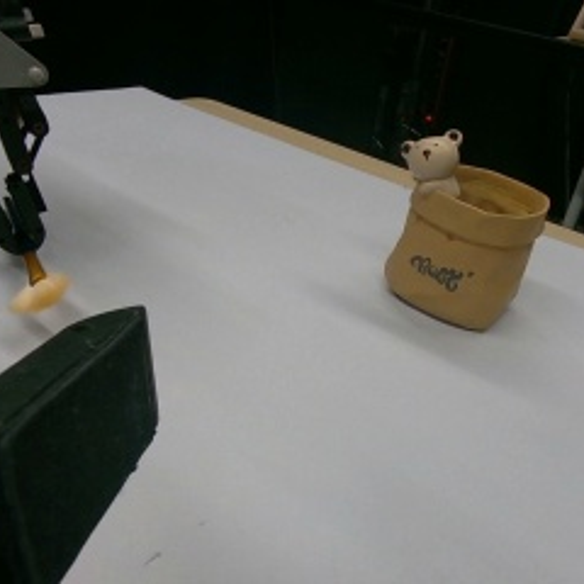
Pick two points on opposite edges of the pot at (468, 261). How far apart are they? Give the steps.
Physical span ≈ 9.8 cm
Opposite edges: (421, 310), (480, 168)
Span in the image = √((480 - 421)² + (310 - 168)²) = 154 px
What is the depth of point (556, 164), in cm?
190.1
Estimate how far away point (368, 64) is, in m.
1.633
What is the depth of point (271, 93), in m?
1.632
